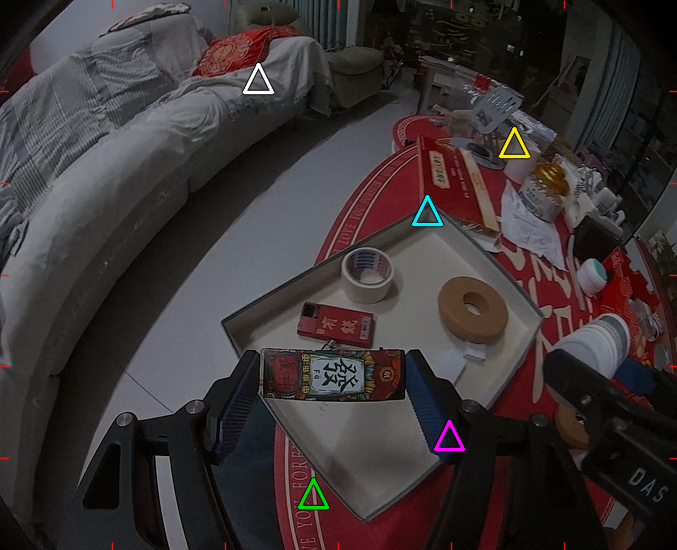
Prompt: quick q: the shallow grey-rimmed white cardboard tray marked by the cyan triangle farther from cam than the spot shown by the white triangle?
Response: No.

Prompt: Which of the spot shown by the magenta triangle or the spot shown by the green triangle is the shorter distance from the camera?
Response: The spot shown by the magenta triangle.

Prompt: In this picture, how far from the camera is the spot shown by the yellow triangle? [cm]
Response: 42.4 centimeters.

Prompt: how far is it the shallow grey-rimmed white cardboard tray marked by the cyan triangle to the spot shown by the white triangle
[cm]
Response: 99.9 centimeters.

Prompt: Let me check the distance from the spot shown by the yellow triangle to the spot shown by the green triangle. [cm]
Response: 72.4 centimeters.

